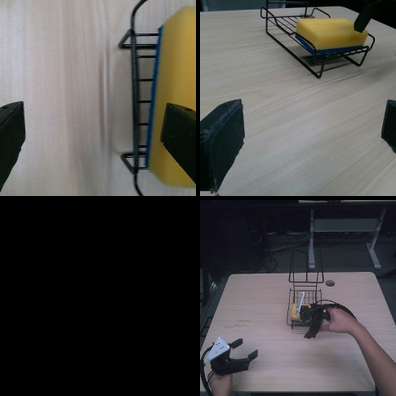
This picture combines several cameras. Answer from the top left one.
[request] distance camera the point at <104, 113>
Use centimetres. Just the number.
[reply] 17.6
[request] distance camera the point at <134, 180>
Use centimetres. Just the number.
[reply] 17.1
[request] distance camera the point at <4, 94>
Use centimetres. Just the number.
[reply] 16.1
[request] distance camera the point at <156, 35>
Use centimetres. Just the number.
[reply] 17.9
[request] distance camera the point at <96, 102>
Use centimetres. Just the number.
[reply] 17.4
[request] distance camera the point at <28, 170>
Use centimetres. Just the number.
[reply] 16.5
